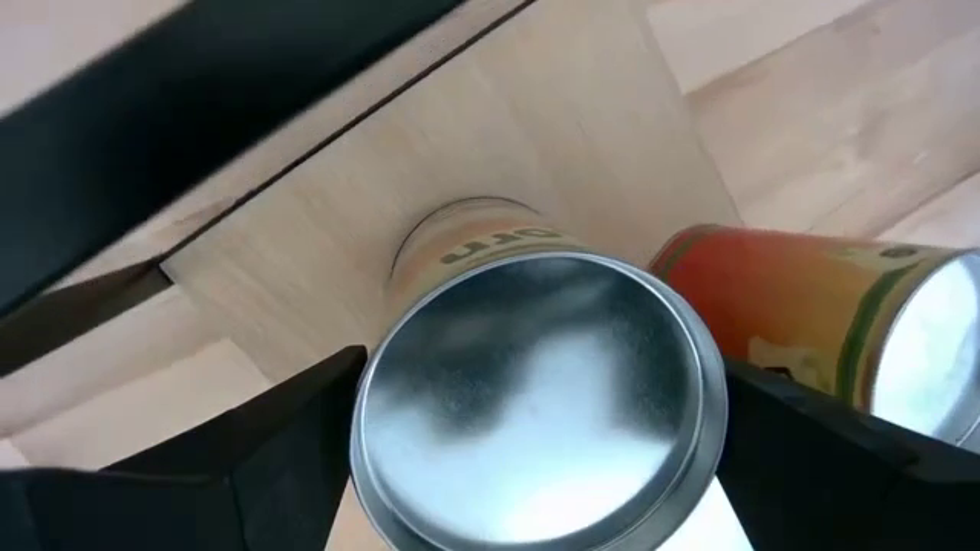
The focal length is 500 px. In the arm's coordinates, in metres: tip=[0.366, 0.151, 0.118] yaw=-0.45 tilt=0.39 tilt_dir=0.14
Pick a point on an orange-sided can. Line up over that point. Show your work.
Orange-sided can: pixel (827, 312)
Spot straight below the gripper: (534, 363)
Gap right in the image ≈ 0.097 m
Gap up in the image ≈ 0.004 m
Image right, in the arm's axes = (cos(yaw), sin(yaw)) = (cos(-0.45), sin(-0.45)) = (0.900, -0.435)
Image up, in the arm's axes = (-sin(yaw), cos(yaw)) = (0.435, 0.900)
Move = gap right × image right + gap up × image up = 0.097 × (0.900, -0.435) + 0.004 × (0.435, 0.900) = (0.089, -0.039) m
New position = tip + move = (0.366, 0.151) + (0.089, -0.039) = (0.455, 0.112) m
Length of the move = √(0.089² + (-0.039)²) = 0.097 m
Lined up before moving (within 0.02 m)? 0.097 ≥ 0.02, so no
